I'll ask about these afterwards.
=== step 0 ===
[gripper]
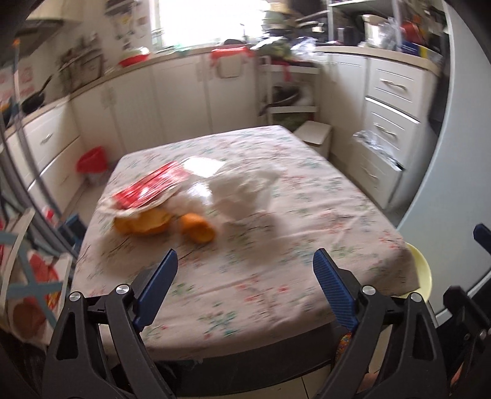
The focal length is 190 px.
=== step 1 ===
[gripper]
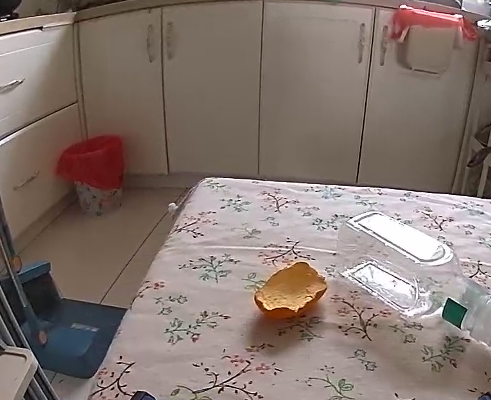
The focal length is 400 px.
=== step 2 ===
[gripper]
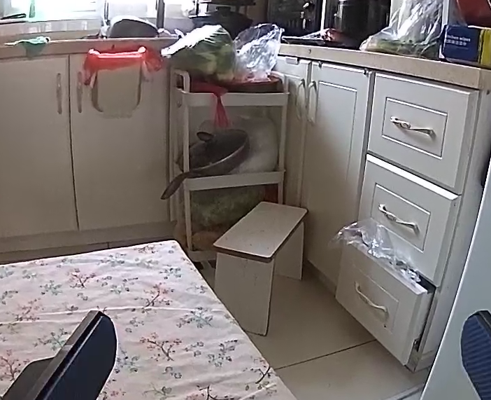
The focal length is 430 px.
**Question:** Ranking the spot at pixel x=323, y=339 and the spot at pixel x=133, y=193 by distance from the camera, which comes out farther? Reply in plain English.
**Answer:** Between the spot at pixel x=323, y=339 and the spot at pixel x=133, y=193, the one lying at greater depth is the spot at pixel x=133, y=193.

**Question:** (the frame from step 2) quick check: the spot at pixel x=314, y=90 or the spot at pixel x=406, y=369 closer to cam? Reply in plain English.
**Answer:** From the camera's viewpoint, the closer of the spot at pixel x=314, y=90 and the spot at pixel x=406, y=369 is the spot at pixel x=406, y=369.

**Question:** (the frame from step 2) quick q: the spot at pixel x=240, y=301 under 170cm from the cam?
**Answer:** yes

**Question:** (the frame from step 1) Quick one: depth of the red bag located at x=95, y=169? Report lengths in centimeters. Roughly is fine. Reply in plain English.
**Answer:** The camera is separated from the red bag located at x=95, y=169 by 137cm.

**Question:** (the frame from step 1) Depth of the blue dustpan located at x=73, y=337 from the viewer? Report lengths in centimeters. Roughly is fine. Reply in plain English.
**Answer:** By my estimate, the blue dustpan located at x=73, y=337 is 80cm from the camera.

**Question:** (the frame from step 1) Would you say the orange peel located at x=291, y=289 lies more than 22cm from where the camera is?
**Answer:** yes

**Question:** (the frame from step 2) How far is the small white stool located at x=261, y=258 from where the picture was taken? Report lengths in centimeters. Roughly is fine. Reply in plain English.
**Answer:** The camera sees the small white stool located at x=261, y=258 at a depth of 112cm.

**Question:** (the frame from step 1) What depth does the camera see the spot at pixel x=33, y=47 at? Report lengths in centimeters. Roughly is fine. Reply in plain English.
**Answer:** The scene depth at the spot at pixel x=33, y=47 is 117cm.

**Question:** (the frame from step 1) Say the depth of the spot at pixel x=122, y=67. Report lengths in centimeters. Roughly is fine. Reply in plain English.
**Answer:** The estimated depth of the spot at pixel x=122, y=67 from the camera is 142cm.

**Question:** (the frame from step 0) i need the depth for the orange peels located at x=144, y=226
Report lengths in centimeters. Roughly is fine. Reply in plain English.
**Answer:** The scene depth at the orange peels located at x=144, y=226 is 23cm.

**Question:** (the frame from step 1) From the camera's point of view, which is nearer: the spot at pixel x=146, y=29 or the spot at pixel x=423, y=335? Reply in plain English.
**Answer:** Looking at the spot at pixel x=146, y=29 and the spot at pixel x=423, y=335, what sits nearer the lens is the spot at pixel x=423, y=335.

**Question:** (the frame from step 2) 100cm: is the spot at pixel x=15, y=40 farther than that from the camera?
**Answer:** yes

